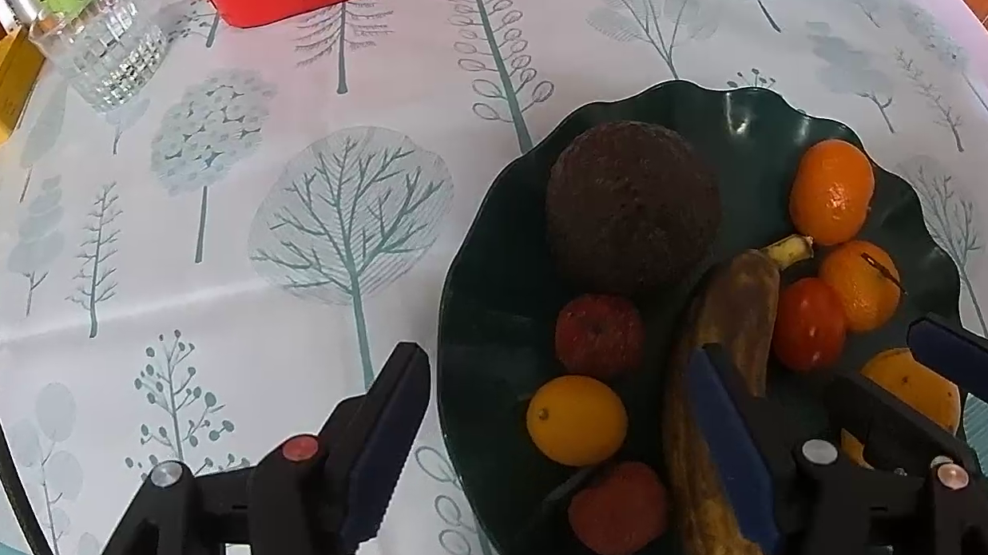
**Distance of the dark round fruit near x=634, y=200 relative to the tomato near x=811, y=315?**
8 cm

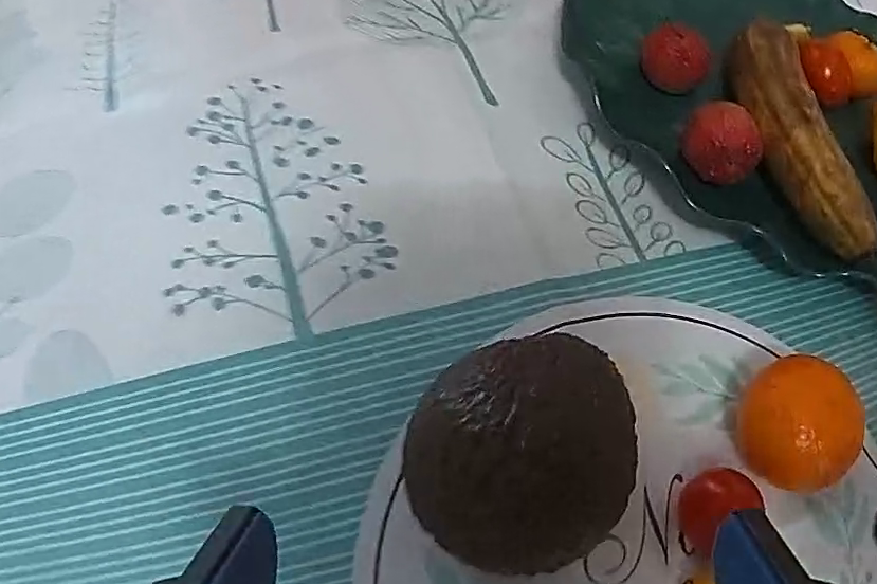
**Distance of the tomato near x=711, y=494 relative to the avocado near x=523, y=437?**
8 cm

